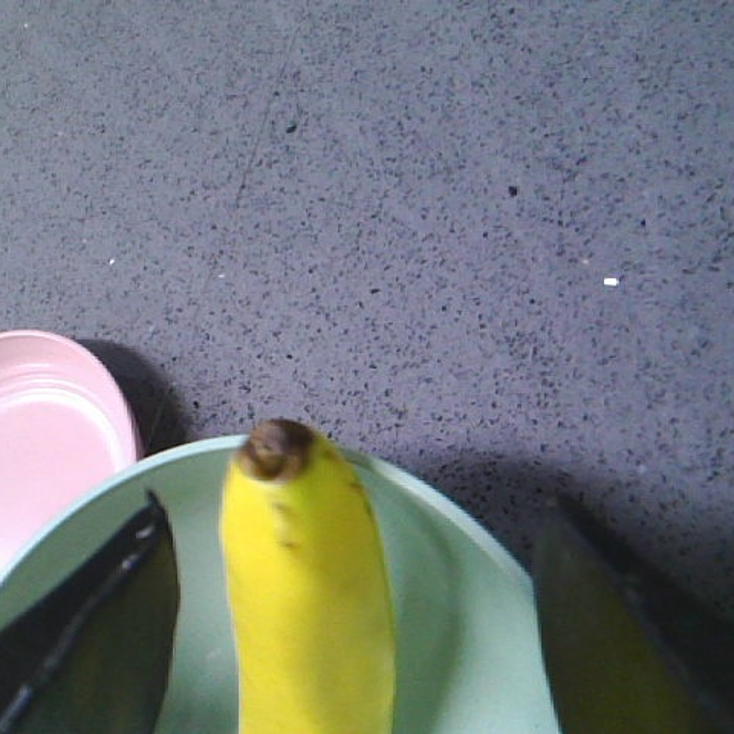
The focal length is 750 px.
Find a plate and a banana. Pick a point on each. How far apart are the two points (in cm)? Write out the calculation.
Plate: pixel (17, 424), depth ≈ 36.9 cm
Banana: pixel (298, 534), depth ≈ 16.5 cm
Gap in the image plane ≈ 14.9 cm
Depth gap = 36.9 - 16.5 = 20.4 cm
Distance = sqrt(gap in the image plane^2 + depth gap^2) = sqrt(14.9^2 + 20.4^2) = 25.3 cm
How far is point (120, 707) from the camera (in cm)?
9.0
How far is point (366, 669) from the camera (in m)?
0.19
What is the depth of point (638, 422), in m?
0.26
